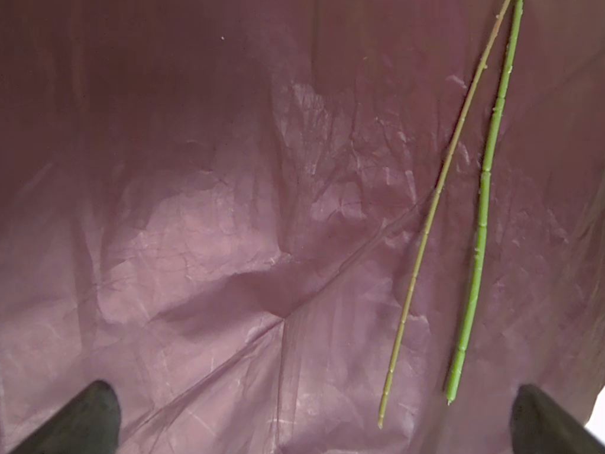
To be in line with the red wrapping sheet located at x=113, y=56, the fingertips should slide 7.8 cm to the left.
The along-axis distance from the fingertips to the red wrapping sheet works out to 10.2 cm.
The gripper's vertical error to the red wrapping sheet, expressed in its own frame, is 5.9 cm up.
